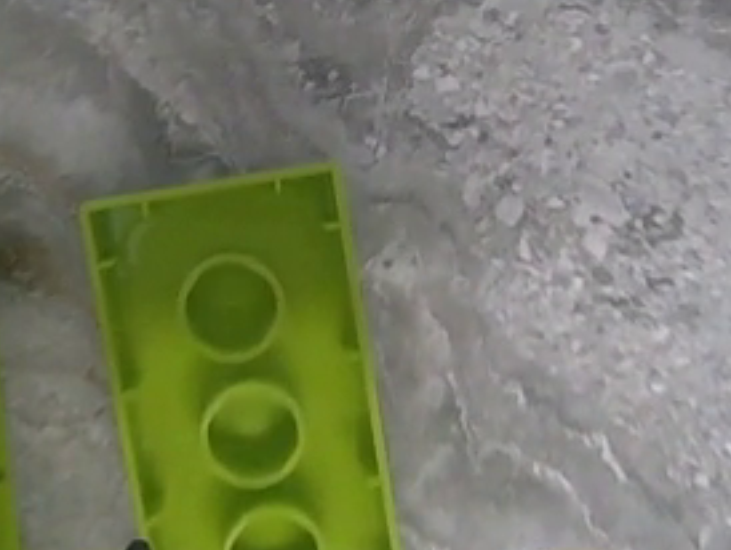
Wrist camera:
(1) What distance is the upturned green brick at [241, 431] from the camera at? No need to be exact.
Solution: Approximately 13 cm
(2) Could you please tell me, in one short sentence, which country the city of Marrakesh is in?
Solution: Marrakesh is in Morocco.
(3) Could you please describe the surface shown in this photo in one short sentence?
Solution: It is a grey, stone-like surface with a mottled and veined pattern.
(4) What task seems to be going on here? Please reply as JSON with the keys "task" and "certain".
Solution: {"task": "possibly picking up or moving a green toy brick", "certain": false}
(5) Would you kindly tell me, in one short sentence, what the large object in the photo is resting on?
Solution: The upturned green brick is resting on the grey, stone-like surface.
